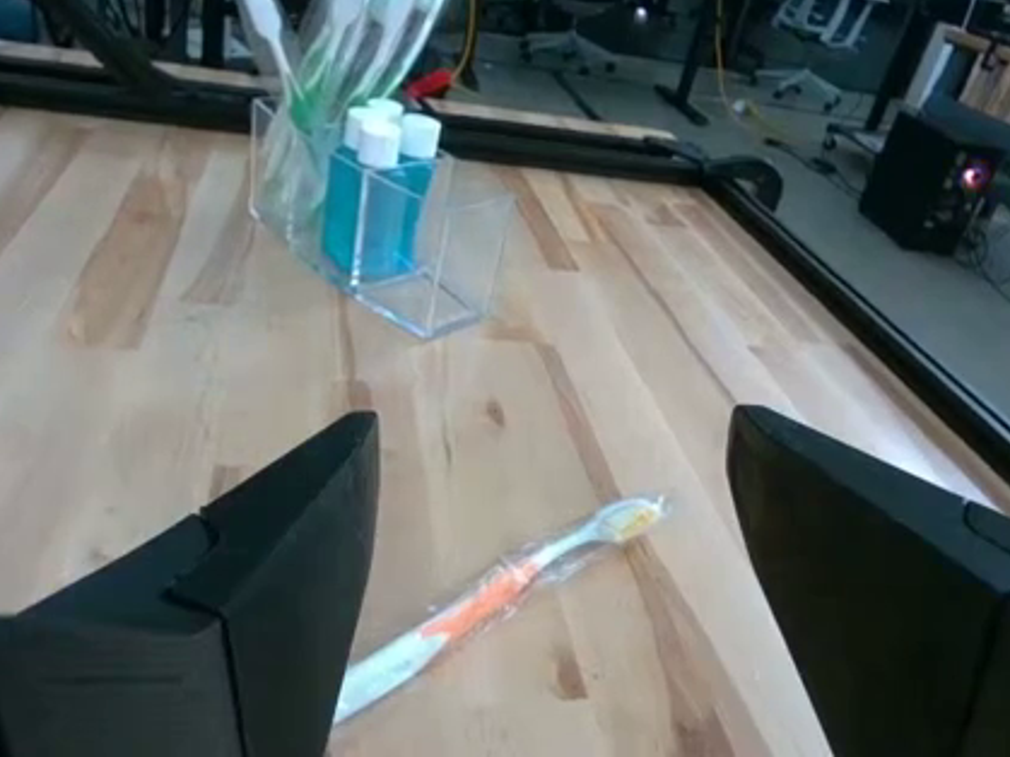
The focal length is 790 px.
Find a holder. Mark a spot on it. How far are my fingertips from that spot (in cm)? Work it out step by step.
Where the fingertips would meet: pixel (570, 451), depth ≈ 10.9 cm
Holder: pixel (398, 227), depth ≈ 46.4 cm
Forward = object depth − fingertip depth = 46.4 − 10.9 = 35.5 cm
Right of the fingertips ≈ -6.6 cm
Down from the fingertips ≈ -7.1 cm
Total distance = √(forward² + right² + down²) = √(35.5² + (-6.6)² + (-7.1)²) = 36.8 cm
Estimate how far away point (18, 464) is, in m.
0.303
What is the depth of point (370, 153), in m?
0.431
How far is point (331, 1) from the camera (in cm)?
41.0
